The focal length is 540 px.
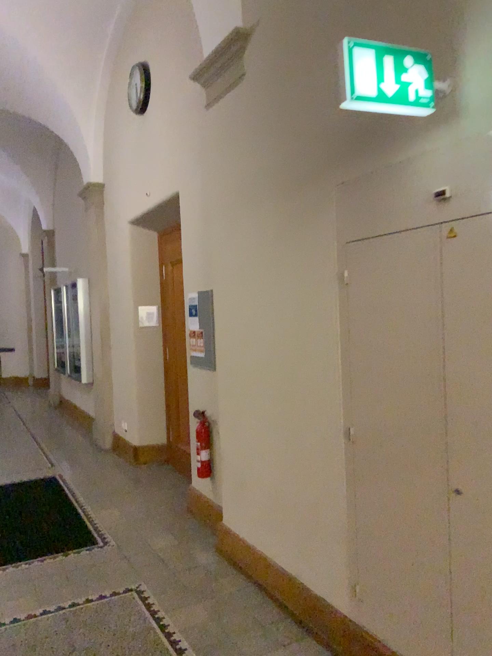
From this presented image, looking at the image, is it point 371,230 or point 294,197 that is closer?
point 371,230

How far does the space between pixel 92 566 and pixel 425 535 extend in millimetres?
2301

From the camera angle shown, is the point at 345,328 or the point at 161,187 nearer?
the point at 345,328

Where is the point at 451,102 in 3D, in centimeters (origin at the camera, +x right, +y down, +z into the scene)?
(71, -75, 187)

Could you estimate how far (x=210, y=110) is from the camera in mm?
3621

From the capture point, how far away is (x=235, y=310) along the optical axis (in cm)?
343

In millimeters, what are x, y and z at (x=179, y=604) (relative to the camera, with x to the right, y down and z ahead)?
(-364, 1577, 3021)

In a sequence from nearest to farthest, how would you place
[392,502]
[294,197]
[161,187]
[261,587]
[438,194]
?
[438,194] → [392,502] → [294,197] → [261,587] → [161,187]

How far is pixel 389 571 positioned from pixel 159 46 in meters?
4.47

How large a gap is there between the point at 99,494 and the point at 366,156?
378cm

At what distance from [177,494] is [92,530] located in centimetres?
91

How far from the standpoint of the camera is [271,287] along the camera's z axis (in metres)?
3.03

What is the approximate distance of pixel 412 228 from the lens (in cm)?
207

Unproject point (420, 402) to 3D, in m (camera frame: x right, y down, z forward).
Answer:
(0.67, 0.31, 2.08)

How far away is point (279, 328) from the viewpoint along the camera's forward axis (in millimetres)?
2979

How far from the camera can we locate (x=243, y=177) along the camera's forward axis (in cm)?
327

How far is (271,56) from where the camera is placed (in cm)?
291

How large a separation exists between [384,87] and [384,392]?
46.3 inches

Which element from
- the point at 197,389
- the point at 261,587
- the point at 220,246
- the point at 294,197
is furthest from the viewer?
the point at 197,389

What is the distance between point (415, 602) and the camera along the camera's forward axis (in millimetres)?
2148

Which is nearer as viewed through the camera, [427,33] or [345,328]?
[427,33]

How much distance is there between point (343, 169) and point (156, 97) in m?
3.03

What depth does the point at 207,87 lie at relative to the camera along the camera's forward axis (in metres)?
3.55
